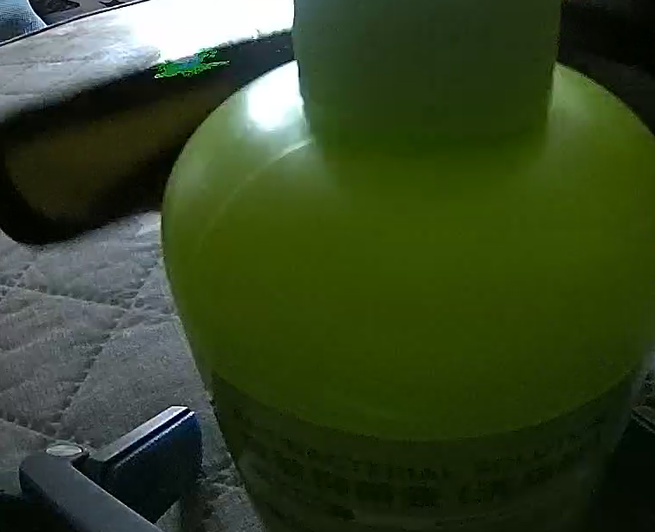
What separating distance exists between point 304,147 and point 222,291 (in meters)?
0.020

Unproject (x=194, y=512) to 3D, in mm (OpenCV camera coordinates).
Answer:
(-31, 55, 136)

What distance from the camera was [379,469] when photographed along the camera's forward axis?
0.078 metres

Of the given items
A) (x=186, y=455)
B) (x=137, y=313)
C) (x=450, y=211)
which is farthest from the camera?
(x=137, y=313)

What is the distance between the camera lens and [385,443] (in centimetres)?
7.5

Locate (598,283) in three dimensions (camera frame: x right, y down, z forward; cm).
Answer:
(3.1, 0.2, 6.9)

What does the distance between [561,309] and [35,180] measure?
111 mm

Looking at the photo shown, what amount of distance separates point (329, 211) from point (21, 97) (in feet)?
1.172

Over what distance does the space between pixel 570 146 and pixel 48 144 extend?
103 millimetres

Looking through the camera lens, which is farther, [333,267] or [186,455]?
[186,455]

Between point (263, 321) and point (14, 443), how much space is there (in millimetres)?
119

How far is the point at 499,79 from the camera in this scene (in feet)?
0.216

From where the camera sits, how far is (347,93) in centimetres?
7.0

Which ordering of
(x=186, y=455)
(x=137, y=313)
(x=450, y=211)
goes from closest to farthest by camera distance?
(x=450, y=211), (x=186, y=455), (x=137, y=313)

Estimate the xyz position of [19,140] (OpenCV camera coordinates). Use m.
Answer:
(-0.067, -0.026, 0.126)

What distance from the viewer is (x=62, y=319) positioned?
19.4 centimetres

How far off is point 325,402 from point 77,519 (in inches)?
1.57

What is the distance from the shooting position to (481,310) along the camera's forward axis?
68 millimetres

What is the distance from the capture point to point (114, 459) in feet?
0.349

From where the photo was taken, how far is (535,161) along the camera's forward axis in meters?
0.071

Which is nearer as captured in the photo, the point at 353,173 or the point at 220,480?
the point at 353,173

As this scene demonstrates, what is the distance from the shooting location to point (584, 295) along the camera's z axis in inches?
2.71

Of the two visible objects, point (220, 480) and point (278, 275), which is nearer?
point (278, 275)
